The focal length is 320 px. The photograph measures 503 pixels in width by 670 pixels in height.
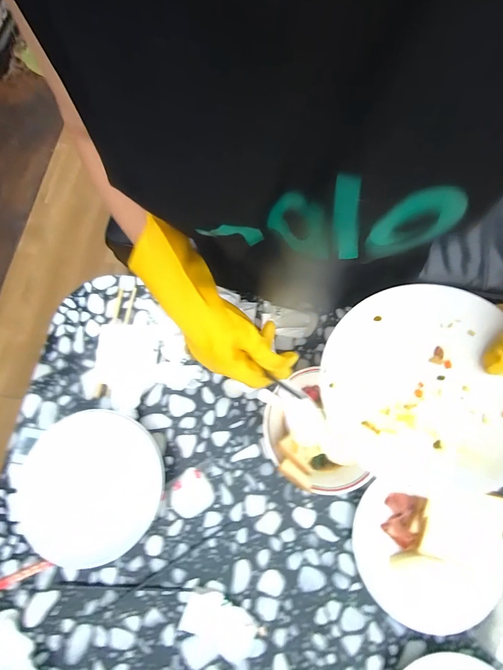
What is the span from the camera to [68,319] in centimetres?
63.0

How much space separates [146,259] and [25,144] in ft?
6.157

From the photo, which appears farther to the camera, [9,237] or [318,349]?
[9,237]

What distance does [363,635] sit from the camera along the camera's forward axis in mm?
484

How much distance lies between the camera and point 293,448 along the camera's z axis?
49.1cm

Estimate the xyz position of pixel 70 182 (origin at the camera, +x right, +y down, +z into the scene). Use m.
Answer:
(-0.835, -0.700, 1.455)

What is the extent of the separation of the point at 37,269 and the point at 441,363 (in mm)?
1552

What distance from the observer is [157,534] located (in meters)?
0.524

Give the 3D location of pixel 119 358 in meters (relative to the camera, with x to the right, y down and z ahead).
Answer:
(-0.253, 0.045, 0.605)

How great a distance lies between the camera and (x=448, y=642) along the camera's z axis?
47.5cm

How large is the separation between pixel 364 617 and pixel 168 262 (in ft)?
1.966

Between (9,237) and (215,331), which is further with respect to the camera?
(9,237)

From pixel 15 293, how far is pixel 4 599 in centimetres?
117.4

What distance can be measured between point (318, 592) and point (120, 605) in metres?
0.312

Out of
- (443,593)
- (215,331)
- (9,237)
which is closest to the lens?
(215,331)

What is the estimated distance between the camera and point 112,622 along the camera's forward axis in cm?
49.1

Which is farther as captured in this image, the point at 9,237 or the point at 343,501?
the point at 9,237

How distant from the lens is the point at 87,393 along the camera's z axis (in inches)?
23.40

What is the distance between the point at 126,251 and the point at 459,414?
3.251 ft

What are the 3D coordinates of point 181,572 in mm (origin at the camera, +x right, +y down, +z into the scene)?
(-112, 382, 508)

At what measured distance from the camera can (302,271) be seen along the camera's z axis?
2.085 ft

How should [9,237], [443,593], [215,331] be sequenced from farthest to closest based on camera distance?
[9,237], [443,593], [215,331]

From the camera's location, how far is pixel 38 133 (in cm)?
161.0
